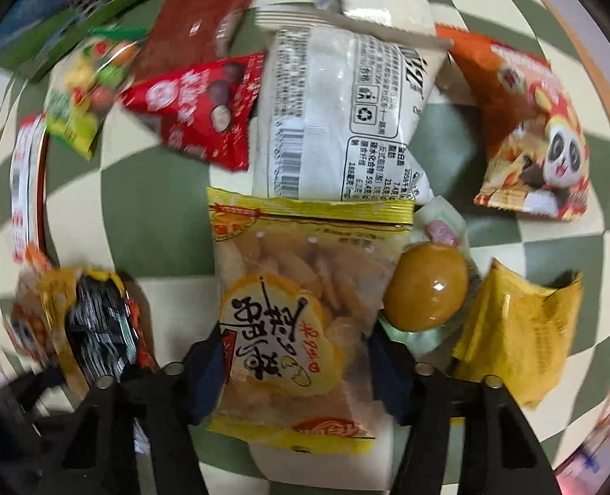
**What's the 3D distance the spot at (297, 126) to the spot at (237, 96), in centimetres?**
~3.8 centimetres

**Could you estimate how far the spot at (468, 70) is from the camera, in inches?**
~3.7 inches

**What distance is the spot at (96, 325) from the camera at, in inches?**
~5.0 inches

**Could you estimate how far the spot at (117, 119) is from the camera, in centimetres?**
~11.7 centimetres

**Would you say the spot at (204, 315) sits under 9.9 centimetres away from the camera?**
no

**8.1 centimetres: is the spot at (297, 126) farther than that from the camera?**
yes

